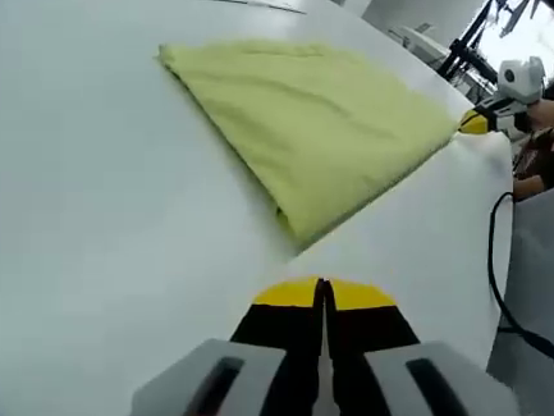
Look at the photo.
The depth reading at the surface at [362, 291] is 4.0 inches.
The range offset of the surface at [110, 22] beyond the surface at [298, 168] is 1.4 inches.
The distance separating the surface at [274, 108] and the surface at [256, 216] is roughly 4.0 inches.
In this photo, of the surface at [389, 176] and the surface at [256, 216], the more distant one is the surface at [389, 176].
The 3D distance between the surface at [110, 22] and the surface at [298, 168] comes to 10.8 inches.
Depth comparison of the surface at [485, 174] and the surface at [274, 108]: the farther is the surface at [485, 174].
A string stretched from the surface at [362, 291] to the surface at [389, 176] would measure 5.0 inches.
